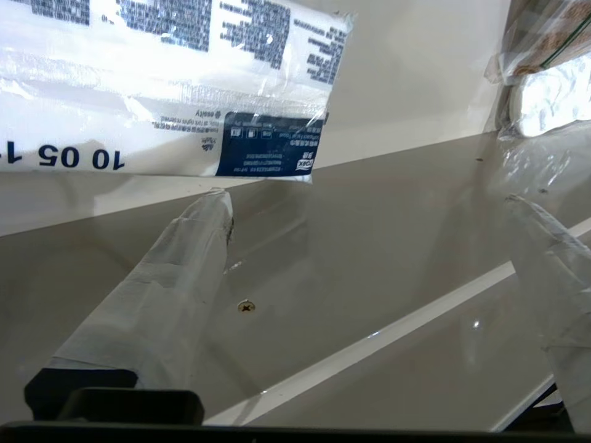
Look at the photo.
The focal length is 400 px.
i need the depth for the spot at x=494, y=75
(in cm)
37.4 centimeters

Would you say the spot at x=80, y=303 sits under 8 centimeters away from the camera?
no

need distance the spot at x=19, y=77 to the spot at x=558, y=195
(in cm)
37.3 centimeters

